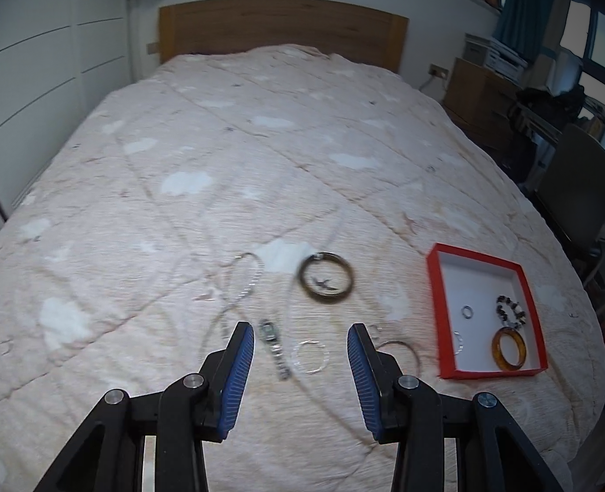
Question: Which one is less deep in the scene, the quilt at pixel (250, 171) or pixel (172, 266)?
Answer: Pixel (172, 266), I think.

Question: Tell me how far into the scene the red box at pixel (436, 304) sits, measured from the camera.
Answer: That's 34.0 cm.

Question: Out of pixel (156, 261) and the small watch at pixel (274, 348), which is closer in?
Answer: The small watch at pixel (274, 348) is closer.

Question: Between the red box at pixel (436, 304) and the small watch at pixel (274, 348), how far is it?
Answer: Estimated: 22.6 cm.

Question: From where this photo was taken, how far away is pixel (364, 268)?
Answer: Around 37.7 cm.

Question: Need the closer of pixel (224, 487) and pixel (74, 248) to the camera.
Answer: That's pixel (224, 487).

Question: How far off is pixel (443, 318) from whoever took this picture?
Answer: Somewhere near 31.2 cm.

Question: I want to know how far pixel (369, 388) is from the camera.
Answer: 8.1 cm from the camera.

